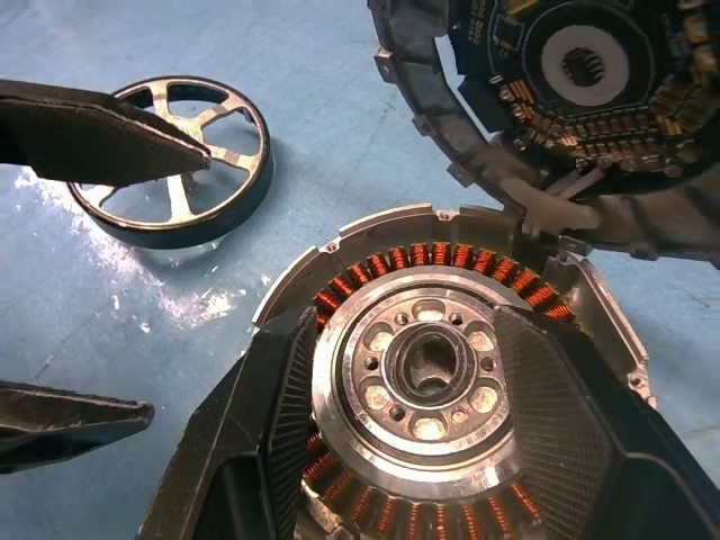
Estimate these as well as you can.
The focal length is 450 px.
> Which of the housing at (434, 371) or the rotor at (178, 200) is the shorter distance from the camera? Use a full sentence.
The nearer to the camera, of the housing at (434, 371) and the rotor at (178, 200), is the housing.
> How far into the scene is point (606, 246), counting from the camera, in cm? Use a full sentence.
Point (606, 246) has a depth from the camera of 10.6 cm.
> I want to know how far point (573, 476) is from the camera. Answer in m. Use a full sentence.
Point (573, 476) has a depth from the camera of 0.070 m.
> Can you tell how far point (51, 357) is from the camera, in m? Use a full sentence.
From the lens, point (51, 357) is about 0.175 m away.
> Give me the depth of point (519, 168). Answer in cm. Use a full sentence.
In this image, the depth of point (519, 168) is roughly 10.8 cm.
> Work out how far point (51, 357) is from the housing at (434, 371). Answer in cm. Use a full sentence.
The distance from point (51, 357) to the housing at (434, 371) is 15.2 cm.
